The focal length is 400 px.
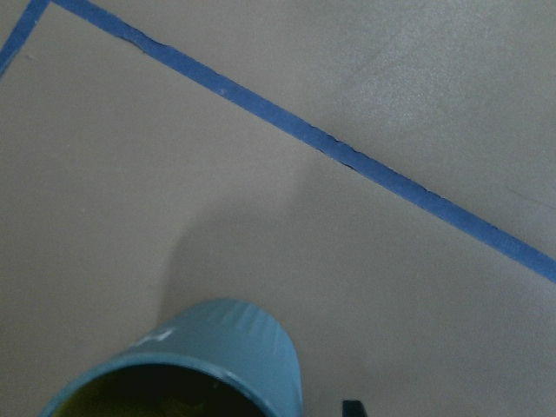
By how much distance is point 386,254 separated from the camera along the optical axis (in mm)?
205

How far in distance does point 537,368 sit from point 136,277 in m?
0.208

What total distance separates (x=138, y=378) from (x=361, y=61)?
0.190m

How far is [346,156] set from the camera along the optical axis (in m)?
0.207

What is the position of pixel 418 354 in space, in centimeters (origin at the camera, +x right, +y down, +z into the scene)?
(7.0, 7.5, 20.3)

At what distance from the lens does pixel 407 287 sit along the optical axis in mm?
204

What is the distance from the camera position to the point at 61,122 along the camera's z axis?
0.698ft

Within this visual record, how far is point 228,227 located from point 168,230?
0.032 meters

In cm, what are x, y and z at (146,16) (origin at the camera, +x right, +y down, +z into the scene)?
(-7.0, -10.1, 21.3)

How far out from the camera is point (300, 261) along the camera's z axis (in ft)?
0.677

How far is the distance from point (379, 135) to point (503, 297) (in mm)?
103

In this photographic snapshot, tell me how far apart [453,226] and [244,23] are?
0.150 metres

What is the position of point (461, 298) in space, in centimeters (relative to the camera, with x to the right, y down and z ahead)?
(9.2, 4.6, 20.3)

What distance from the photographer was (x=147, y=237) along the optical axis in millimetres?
209

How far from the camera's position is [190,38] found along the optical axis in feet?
0.694

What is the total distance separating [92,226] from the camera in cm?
21.0

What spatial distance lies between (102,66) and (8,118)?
0.058m

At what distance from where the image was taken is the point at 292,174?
208mm
